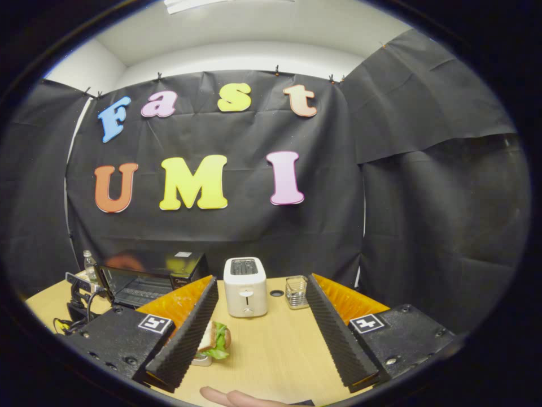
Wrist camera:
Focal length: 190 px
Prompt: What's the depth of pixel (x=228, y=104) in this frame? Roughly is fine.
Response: 86 cm

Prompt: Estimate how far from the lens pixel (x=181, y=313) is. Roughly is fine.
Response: 8 cm

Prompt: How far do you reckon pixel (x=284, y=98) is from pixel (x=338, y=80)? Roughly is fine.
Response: 56 cm

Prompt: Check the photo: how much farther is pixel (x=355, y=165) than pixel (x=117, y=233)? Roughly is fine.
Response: 24 cm

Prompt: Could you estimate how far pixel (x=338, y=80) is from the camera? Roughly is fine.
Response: 99 cm

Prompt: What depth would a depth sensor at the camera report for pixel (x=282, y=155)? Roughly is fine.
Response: 88 cm

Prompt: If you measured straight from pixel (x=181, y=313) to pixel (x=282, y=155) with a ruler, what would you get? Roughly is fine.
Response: 88 cm

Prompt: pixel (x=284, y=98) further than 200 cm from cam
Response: no

